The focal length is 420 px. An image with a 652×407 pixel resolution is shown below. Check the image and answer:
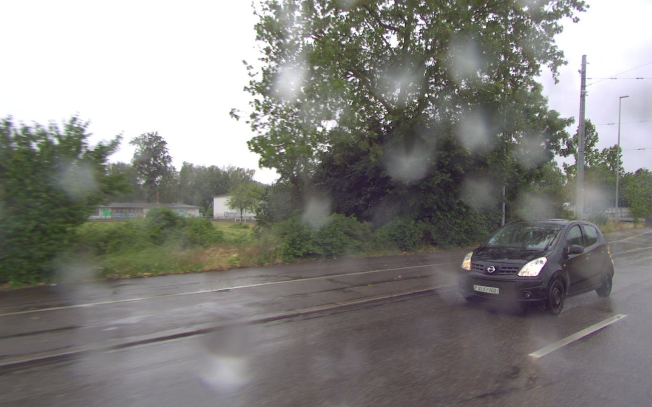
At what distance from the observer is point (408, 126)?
588 inches

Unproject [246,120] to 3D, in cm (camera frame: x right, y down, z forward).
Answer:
(-221, -225, 1196)

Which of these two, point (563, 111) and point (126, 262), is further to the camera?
point (563, 111)

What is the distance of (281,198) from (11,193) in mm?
13757

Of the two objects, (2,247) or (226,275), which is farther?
(226,275)

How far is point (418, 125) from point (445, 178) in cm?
212

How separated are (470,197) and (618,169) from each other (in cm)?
3543

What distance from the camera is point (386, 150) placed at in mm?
16076

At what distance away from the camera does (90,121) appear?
9.22 m

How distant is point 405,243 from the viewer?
14.7m

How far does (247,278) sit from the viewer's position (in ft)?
29.4

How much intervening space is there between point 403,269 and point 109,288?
261 inches

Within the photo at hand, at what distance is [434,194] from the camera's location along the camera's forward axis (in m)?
16.0

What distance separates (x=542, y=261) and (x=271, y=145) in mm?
6838

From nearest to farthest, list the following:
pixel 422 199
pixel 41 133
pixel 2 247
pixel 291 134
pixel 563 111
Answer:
1. pixel 2 247
2. pixel 41 133
3. pixel 291 134
4. pixel 422 199
5. pixel 563 111

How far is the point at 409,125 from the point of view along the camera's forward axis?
15645 millimetres

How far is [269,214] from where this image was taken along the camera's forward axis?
1845 cm

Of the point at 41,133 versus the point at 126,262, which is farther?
the point at 126,262

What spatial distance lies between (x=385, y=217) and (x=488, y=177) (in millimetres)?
4529

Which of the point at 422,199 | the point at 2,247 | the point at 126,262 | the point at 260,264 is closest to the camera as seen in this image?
the point at 2,247

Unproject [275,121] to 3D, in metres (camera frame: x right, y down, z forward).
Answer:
(-1.38, -2.18, 11.83)

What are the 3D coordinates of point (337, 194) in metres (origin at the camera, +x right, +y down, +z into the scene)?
(0.54, -0.39, 19.09)

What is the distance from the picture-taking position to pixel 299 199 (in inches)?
755
